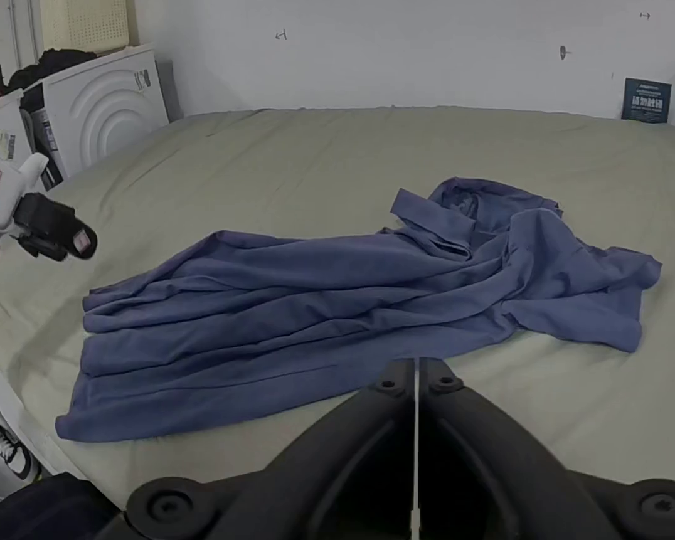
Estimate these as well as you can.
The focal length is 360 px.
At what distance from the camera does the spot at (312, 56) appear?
112.1 centimetres.
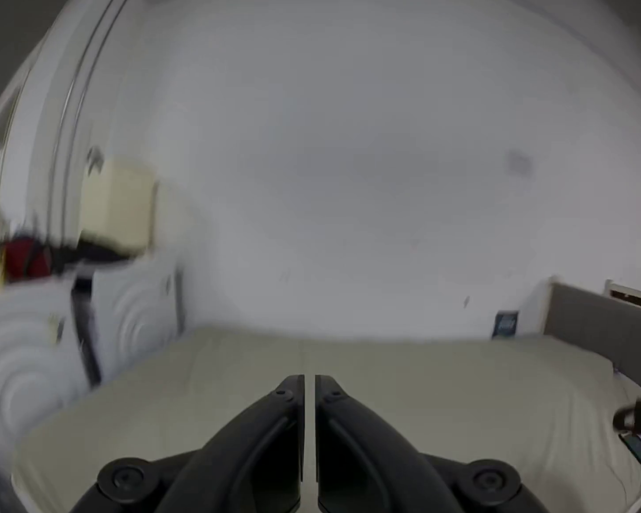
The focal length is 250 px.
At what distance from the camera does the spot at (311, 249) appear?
125.7 centimetres.
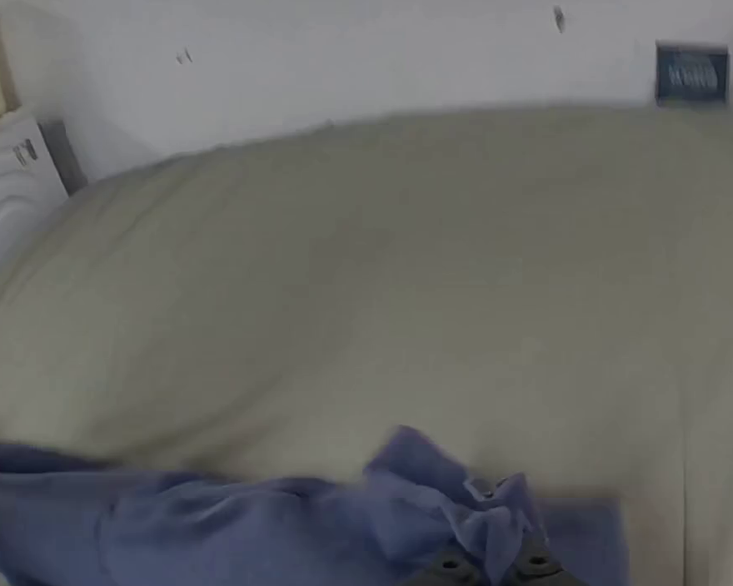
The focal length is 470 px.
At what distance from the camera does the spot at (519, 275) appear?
41.3 centimetres.
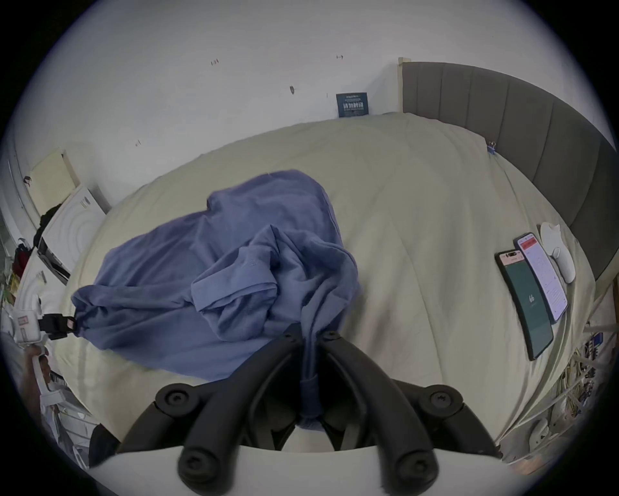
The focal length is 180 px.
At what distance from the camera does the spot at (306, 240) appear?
17.4 centimetres.
